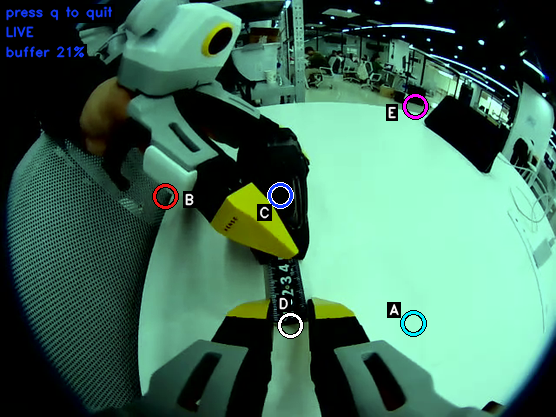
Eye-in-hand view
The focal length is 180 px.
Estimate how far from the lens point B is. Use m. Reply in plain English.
Point B has a depth from the camera of 0.221 meters.
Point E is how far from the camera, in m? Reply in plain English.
The camera is separated from point E by 2.889 meters.
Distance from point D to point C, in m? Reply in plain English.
As the crow flies, point C to point D is 0.088 meters.
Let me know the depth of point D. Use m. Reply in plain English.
Judging by eye, point D is 0.111 meters from the camera.
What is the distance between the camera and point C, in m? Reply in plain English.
From the viewpoint of this photo, point C is 0.110 meters away.
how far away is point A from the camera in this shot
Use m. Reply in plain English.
Judging by eye, point A is 0.099 meters from the camera.
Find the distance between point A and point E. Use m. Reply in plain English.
The 3D distance between point A and point E comes to 4.748 meters.
